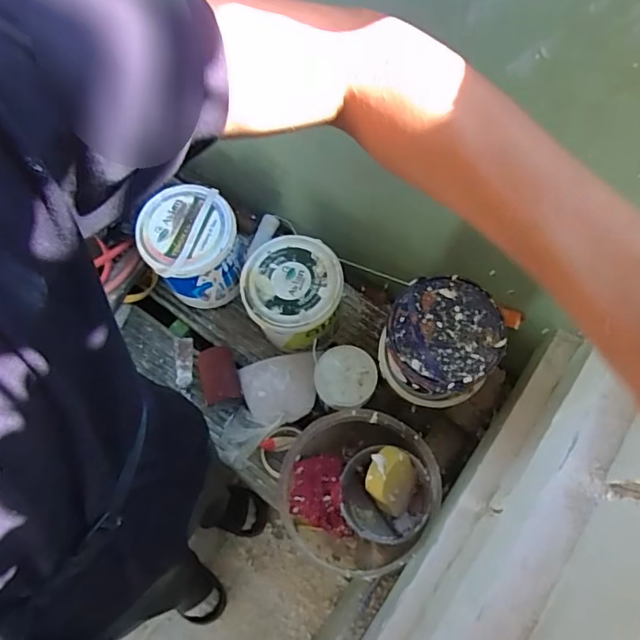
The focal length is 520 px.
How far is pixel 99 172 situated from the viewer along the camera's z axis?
0.836 feet

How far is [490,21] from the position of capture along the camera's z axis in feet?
1.586

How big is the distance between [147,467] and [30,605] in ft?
0.464

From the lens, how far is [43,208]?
23.3 cm

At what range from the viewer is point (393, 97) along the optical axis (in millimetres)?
278

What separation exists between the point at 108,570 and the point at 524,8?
62.4 cm

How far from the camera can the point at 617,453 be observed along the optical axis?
45.7 centimetres

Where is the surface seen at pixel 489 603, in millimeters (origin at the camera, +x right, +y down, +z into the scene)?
(137, 229, 418)

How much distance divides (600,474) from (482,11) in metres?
0.435

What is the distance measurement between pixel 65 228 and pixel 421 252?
0.671m

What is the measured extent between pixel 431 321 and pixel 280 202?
0.477 m

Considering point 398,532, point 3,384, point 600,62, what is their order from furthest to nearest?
point 398,532
point 600,62
point 3,384

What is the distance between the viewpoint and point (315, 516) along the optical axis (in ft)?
2.641

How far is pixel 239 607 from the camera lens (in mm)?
1314

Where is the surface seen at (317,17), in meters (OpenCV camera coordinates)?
(-0.002, -0.172, 0.295)

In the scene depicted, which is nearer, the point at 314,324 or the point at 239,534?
the point at 314,324

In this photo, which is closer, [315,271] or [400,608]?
[400,608]

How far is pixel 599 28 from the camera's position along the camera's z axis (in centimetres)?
43.4

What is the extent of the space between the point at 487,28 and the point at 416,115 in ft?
0.966

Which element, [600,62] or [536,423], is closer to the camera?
[600,62]

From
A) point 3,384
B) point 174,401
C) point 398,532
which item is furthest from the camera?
point 398,532

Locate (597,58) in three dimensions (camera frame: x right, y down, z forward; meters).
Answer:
(0.243, -0.228, 0.452)

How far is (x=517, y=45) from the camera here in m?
0.484
